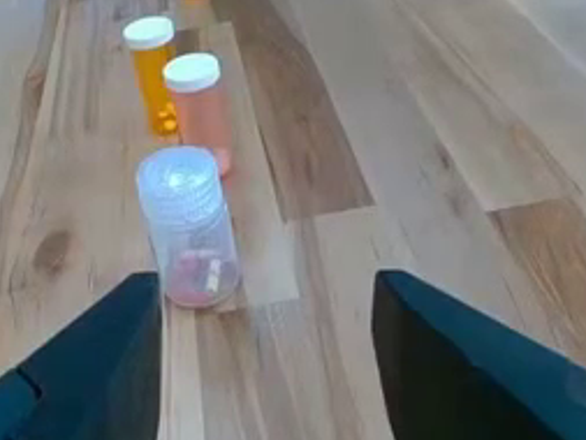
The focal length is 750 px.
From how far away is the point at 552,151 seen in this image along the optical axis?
1.206 ft

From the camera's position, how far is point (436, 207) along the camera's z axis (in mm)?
345

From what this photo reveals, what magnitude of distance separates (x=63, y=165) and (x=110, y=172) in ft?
0.104

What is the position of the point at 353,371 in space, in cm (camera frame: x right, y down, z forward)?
(2.1, 5.5, 27.9)

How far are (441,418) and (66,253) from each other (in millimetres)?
287

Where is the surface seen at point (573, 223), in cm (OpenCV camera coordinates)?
(11.7, 0.1, 32.9)

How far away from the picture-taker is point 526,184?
1.153 ft

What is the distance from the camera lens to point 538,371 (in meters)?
0.077

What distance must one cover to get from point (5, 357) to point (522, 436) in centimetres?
26.9

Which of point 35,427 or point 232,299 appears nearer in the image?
point 35,427

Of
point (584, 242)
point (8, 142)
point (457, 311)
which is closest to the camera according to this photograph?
point (457, 311)

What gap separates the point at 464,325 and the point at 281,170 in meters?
0.294

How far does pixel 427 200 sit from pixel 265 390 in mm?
125

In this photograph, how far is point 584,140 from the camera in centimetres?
37.1

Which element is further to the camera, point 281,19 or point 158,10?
point 158,10

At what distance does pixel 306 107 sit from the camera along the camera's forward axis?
1.379 feet

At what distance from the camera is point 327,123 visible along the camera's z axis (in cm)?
40.6

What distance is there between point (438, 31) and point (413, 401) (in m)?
0.412

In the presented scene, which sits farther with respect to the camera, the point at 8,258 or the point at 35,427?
the point at 8,258

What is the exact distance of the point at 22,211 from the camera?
0.373 metres

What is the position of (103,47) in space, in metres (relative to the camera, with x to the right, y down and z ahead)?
(-0.135, -0.123, 0.513)

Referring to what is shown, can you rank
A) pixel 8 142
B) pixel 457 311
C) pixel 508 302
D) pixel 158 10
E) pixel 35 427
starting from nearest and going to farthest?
pixel 35 427, pixel 457 311, pixel 508 302, pixel 8 142, pixel 158 10

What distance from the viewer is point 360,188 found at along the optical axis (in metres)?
0.360
